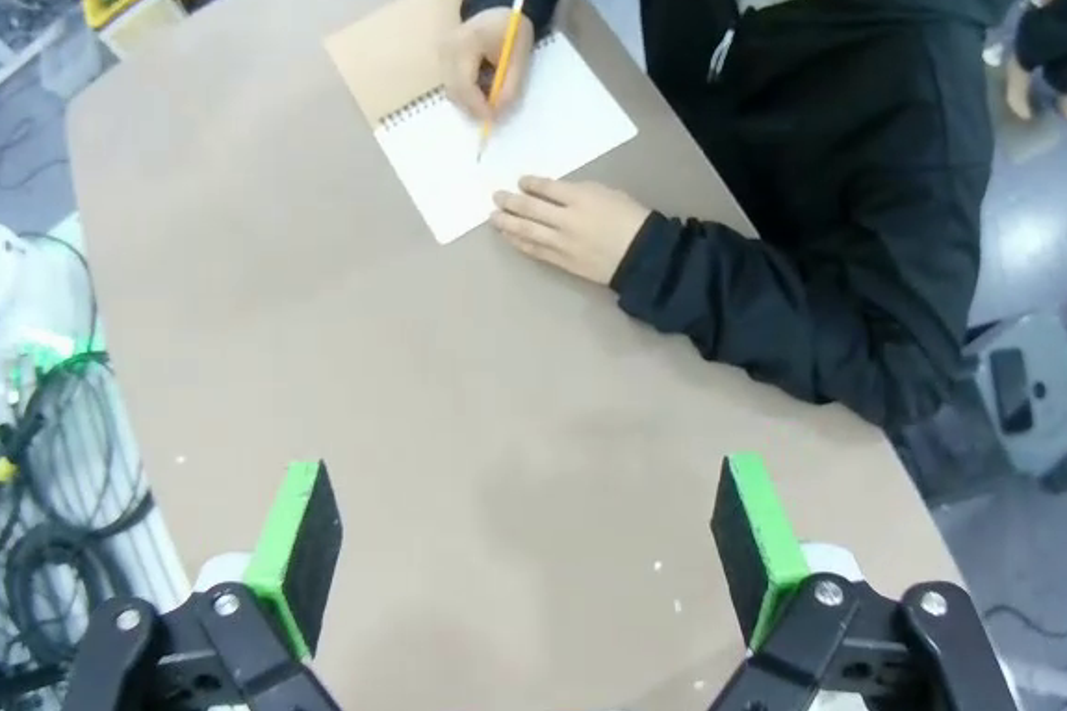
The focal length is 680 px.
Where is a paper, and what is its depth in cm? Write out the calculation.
Pixel: (566, 121)
Edges: (404, 188), (596, 79)
Span in pixels = √((596 − 404)² + (188 − 79)²) = 221 px
Real span ≈ 20.9 cm
Distance = focal length × real span ÷ span in pixels = 680 × 20.9 ÷ 221 = 64.3 cm
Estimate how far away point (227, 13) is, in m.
0.65
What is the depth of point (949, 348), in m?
0.47
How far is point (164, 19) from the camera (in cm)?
157.9
